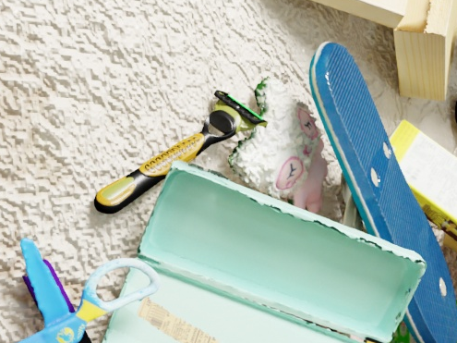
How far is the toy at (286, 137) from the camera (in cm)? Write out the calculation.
Opposite edges: (281, 81), (243, 183)
Physical size ≈ 8.4 cm
Size in the image = √((281 - 243)² + (183 - 81)²) = 109 px
Focal length ≈ 850 px
Distance = focal length × physical size / size in the image = 850 × 8.4 / 109 = 65.5 cm
